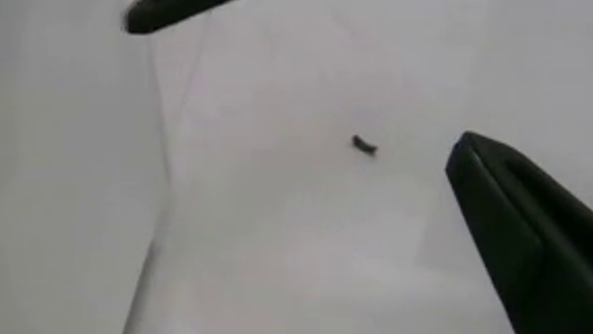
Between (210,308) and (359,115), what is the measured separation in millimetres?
412

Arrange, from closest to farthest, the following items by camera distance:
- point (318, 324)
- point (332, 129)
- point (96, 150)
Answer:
1. point (96, 150)
2. point (318, 324)
3. point (332, 129)

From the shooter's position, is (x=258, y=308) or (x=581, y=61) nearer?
(x=258, y=308)

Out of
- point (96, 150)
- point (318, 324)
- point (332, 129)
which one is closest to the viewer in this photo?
point (96, 150)

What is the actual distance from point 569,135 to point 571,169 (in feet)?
0.222

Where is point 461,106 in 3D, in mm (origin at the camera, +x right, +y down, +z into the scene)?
(243, -90, 1121)

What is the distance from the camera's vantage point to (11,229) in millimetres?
437

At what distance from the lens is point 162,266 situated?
0.915 m

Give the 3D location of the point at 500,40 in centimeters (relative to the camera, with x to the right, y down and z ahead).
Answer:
(32.5, -20.6, 122.5)

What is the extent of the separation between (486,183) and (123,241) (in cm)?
60.8

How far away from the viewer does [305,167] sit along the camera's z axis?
1043 mm

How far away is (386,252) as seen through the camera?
94.3 centimetres

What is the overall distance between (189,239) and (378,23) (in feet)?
1.819

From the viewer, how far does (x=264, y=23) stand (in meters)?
1.263

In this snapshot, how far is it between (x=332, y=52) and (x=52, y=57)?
0.766 metres

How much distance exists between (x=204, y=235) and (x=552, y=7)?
2.440 feet

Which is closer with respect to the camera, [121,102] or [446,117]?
[121,102]

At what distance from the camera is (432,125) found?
1.098m

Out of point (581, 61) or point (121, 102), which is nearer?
point (121, 102)

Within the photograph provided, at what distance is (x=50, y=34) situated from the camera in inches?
19.15

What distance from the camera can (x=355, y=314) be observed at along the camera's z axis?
2.882ft

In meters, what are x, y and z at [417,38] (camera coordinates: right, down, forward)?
(0.196, -0.217, 1.237)

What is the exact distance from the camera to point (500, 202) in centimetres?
12.1
